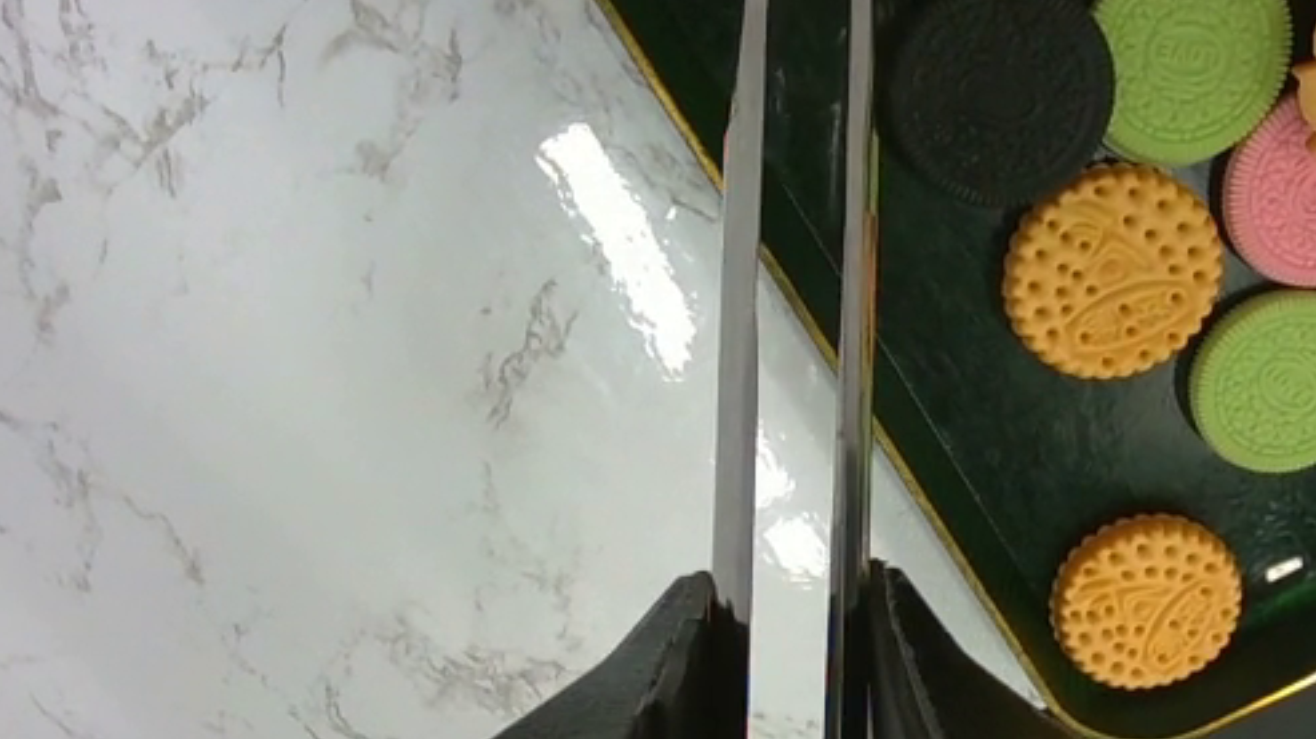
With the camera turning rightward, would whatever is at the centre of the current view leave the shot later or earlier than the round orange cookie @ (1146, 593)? earlier
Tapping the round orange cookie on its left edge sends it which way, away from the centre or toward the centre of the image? away from the centre
